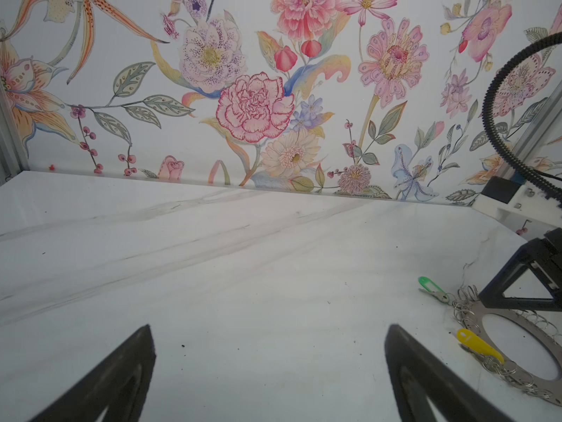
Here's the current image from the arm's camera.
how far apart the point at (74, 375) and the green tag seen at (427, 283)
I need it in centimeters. approximately 46.9 cm
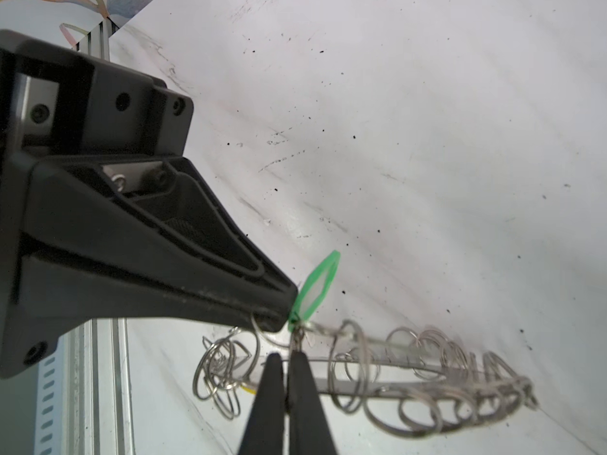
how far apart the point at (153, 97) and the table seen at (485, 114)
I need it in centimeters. approximately 22.7 cm
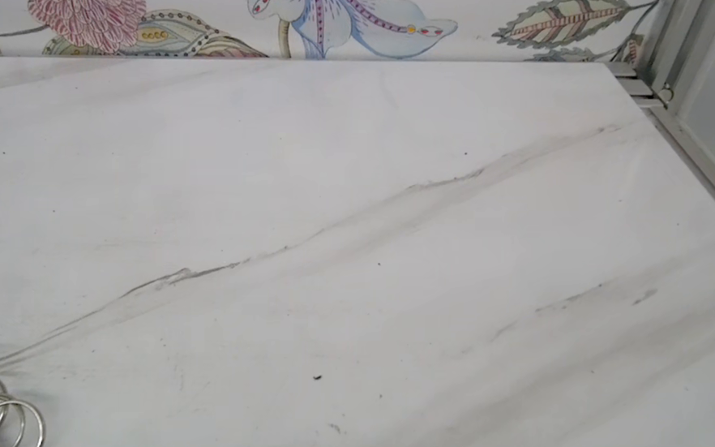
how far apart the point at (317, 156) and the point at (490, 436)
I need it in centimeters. approximately 18.3 cm
